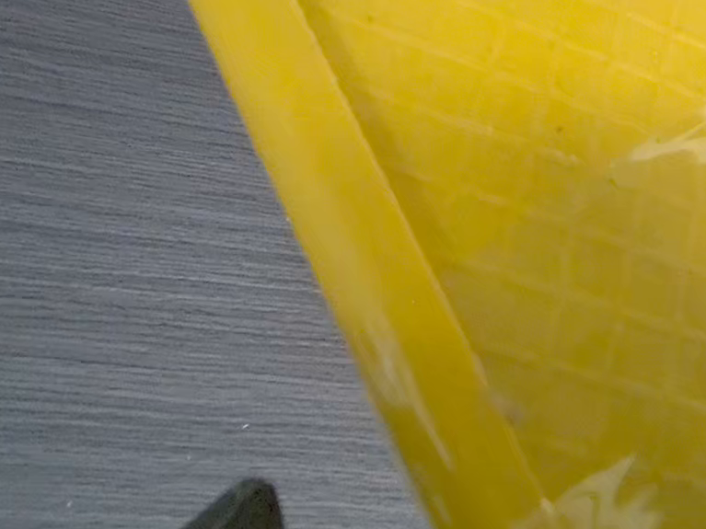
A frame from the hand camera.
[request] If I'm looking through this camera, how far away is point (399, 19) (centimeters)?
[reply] ~9.7 centimeters.
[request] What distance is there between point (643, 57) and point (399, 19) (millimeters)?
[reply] ~42 millimeters.
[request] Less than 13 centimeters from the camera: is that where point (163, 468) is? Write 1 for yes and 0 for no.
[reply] 0
